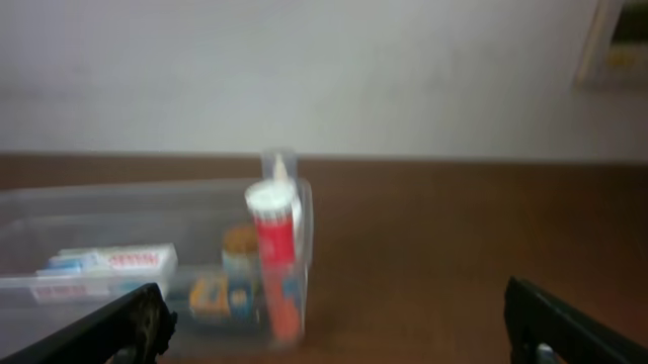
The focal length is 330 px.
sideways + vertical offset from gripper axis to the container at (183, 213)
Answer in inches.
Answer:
Go 5.7 inches to the left and 4.1 inches down.
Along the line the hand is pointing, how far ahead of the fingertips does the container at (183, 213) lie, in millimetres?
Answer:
Roughly 226 millimetres ahead of the tips.
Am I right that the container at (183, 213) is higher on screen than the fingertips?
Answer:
Yes.
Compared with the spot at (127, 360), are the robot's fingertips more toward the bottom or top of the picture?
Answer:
The robot's fingertips are closer to the top edge than the spot at (127, 360).
